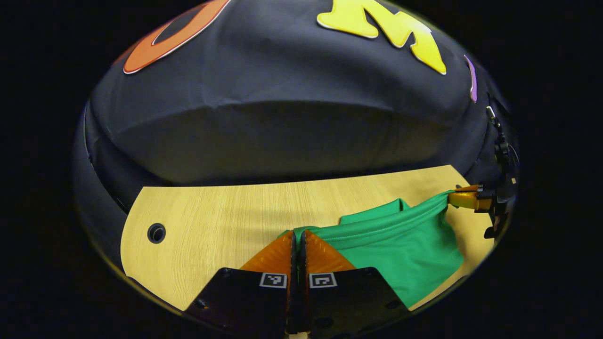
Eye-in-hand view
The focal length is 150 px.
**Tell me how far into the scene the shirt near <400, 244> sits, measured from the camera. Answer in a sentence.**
The shirt near <400, 244> has a depth from the camera of 6.9 inches.

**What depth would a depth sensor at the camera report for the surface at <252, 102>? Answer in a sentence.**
The z-distance from the camera to the surface at <252, 102> is 7.5 inches.

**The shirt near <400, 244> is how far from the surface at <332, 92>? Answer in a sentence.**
The straight-line distance between the surface at <332, 92> and the shirt near <400, 244> is 11.5 inches.

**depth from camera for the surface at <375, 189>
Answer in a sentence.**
Relative to the camera, the surface at <375, 189> sits at a depth of 11.3 inches.

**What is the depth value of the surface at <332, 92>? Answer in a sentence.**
The distance from the camera to the surface at <332, 92> comes out to 7.8 inches.

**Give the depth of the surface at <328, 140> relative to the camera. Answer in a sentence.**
The z-distance from the camera to the surface at <328, 140> is 10.3 inches.

